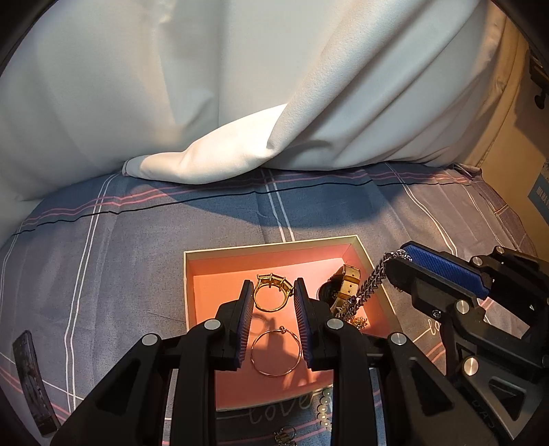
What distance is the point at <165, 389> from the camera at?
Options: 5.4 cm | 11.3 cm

5.4 cm

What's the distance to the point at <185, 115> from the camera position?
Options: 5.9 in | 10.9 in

10.9 in

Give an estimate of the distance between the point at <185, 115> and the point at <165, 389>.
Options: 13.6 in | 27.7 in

13.6 in

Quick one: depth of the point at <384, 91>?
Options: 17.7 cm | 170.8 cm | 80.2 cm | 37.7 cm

17.7 cm

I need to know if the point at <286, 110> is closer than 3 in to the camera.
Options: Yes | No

No

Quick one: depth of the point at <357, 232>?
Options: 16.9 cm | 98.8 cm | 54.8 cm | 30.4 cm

30.4 cm

